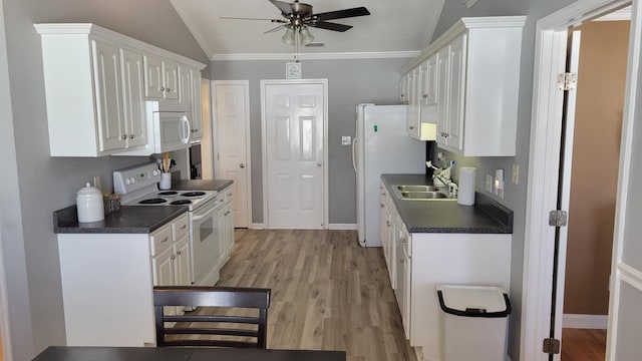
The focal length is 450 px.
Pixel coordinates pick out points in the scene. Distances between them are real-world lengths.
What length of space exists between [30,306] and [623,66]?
166 inches

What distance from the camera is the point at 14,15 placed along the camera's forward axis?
261 cm

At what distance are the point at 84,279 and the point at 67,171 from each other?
74 cm

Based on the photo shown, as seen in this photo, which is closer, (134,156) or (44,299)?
(44,299)

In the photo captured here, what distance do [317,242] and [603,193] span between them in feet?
11.5

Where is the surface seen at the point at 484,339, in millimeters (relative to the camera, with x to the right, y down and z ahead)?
(940, 917, 2598)

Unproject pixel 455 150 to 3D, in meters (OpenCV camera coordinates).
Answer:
(0.92, -0.20, 3.06)

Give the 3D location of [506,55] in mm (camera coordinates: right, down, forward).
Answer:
(1121, -756, 2727)

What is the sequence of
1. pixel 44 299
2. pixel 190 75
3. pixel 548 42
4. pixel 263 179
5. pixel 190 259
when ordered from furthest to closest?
pixel 263 179 > pixel 190 75 > pixel 190 259 > pixel 44 299 > pixel 548 42

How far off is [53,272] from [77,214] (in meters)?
0.42

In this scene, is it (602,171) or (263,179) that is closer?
(602,171)

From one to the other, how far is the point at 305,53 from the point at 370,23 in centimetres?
117

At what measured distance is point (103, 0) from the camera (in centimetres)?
351

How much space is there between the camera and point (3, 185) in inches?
103

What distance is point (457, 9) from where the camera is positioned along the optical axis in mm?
4191

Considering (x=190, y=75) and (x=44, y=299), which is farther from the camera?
(x=190, y=75)

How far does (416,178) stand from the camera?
5.15 meters

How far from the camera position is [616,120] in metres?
3.23

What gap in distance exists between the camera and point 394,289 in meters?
3.99

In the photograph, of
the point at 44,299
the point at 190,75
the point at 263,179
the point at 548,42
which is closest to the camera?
the point at 548,42

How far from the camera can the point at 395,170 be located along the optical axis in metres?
5.49

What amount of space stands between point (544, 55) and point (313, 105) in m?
4.23

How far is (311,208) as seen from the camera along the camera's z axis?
663cm
